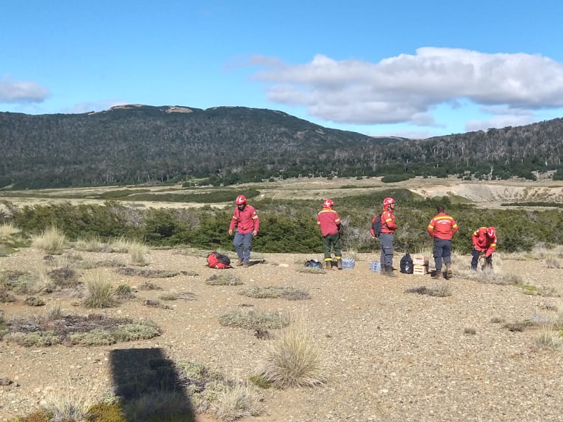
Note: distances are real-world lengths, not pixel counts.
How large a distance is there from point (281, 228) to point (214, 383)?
18.2 meters

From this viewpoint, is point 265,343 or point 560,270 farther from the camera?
point 560,270

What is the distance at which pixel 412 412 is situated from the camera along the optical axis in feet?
21.5

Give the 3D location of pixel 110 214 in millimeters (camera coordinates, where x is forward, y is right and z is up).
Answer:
(29689, -7445, -232)

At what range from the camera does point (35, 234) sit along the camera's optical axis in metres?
25.2

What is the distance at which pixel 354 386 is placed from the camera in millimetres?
7474

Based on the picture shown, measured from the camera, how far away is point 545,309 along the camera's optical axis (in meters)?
12.2

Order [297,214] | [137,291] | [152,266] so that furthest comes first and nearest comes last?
1. [297,214]
2. [152,266]
3. [137,291]

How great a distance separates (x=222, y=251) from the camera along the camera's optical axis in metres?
22.8

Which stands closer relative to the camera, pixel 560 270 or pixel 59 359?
pixel 59 359

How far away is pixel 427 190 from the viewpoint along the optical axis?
61.7 m

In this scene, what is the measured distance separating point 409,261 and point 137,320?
8.72 meters

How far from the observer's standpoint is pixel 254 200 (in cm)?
4610

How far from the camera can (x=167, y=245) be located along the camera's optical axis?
2494 cm

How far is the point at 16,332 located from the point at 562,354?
760 cm

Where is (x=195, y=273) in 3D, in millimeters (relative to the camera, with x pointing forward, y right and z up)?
(16322, -2084, -1565)

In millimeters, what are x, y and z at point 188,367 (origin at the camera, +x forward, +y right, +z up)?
(7809, -1093, -1878)

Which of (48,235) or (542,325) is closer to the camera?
(542,325)

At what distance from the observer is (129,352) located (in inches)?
340

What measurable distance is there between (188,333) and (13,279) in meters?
4.78

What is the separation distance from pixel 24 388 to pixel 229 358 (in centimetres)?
256

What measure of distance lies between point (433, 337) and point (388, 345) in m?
0.95

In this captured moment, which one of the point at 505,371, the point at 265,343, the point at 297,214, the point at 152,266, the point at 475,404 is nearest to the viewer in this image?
the point at 475,404
